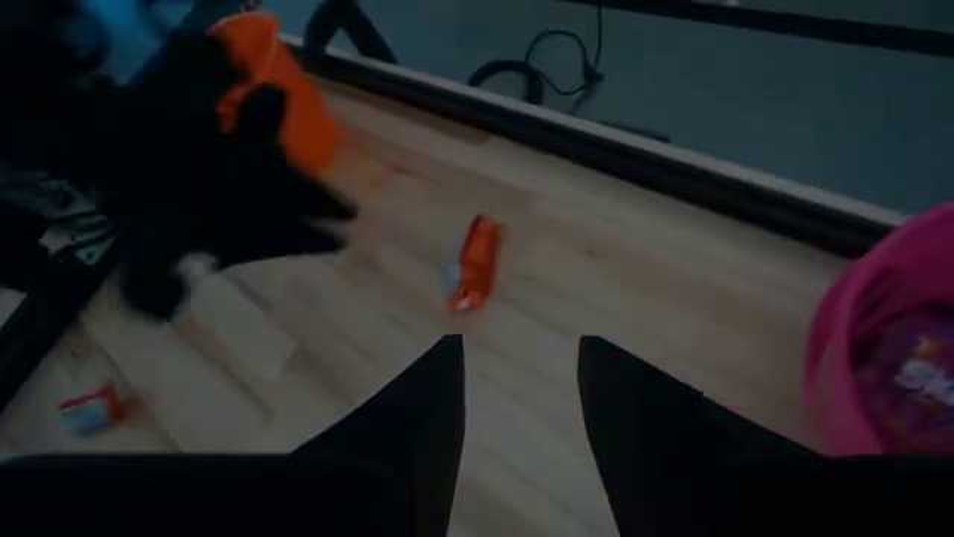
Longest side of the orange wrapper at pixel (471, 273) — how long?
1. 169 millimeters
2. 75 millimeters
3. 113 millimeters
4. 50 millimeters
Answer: 2.
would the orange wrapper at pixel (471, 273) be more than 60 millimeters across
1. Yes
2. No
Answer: 2.
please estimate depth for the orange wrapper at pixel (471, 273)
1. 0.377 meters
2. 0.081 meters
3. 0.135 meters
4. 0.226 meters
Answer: 1.
